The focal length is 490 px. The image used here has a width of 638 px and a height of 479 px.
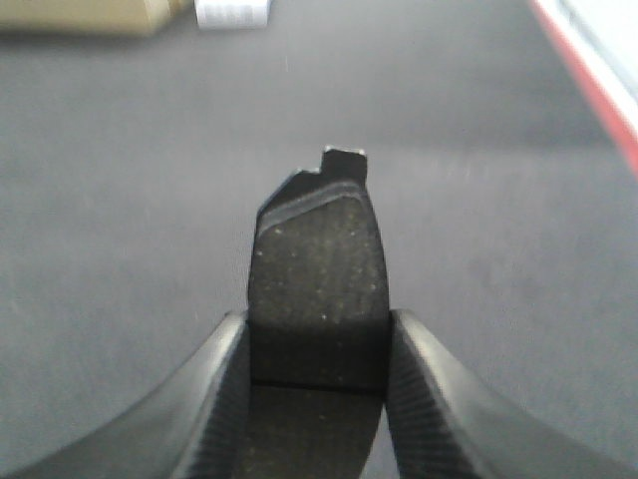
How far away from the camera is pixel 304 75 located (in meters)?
0.798

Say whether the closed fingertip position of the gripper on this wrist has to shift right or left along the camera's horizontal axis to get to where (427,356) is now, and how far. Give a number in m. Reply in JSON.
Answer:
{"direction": "right", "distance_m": 0.020}

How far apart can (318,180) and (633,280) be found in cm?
43.3

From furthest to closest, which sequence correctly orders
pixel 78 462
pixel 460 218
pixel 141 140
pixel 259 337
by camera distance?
pixel 141 140 > pixel 460 218 > pixel 259 337 > pixel 78 462

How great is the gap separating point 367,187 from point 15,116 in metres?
0.534

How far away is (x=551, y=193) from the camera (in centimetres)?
54.5

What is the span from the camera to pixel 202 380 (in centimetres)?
8.4

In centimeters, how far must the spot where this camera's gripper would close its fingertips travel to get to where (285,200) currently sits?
3.7

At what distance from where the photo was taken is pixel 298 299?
4.64 inches

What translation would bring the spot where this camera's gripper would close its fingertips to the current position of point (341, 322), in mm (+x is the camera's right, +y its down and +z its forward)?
(5, -6, -2)

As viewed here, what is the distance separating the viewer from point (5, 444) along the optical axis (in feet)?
1.148

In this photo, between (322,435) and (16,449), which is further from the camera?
(16,449)

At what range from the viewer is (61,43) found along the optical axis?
3.089ft

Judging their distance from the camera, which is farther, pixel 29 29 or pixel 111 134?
pixel 29 29

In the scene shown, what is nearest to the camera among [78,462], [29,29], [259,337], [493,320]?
[78,462]

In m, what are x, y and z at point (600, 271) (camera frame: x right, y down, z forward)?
(0.258, 0.043, 0.456)

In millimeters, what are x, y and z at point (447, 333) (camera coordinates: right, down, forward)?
(106, 90, 408)

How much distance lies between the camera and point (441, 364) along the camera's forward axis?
0.091m

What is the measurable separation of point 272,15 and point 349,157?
0.996 m

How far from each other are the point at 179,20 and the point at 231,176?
0.589 meters

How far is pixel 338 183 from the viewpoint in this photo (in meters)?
0.123

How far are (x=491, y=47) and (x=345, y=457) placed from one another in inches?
34.24

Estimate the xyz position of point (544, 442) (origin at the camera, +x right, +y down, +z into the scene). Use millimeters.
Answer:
(31, 30, 67)

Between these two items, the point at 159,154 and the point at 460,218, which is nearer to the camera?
the point at 460,218

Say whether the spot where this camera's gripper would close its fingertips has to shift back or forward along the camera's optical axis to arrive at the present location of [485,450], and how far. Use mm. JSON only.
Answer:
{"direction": "back", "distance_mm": 56}

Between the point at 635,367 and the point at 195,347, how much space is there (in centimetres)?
34.5

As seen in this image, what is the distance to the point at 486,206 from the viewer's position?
533 mm
